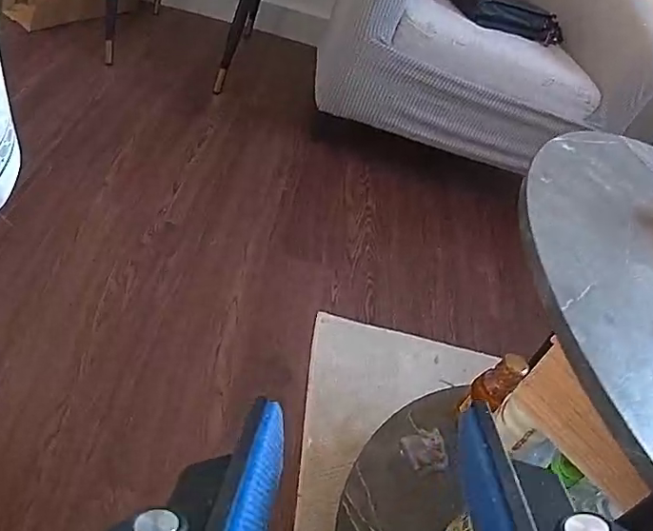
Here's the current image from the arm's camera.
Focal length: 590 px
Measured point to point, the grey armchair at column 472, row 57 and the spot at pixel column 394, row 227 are 38 cm apart.
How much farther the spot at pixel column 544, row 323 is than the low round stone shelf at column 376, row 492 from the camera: 50 cm.
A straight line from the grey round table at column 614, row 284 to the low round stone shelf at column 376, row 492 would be 39 cm long.
